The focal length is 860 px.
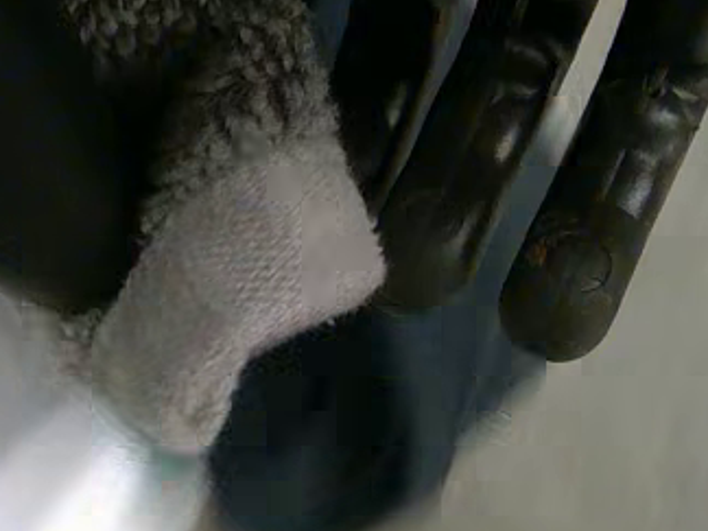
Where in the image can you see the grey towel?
[226, 254]

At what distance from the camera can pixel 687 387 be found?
2.362ft

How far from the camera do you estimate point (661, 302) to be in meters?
0.69

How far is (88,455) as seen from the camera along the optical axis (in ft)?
0.79

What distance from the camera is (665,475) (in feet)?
2.50

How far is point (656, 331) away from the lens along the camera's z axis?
706 mm

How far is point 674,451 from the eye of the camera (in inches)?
29.49

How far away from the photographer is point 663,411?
735mm

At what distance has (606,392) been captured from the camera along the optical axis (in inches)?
29.29
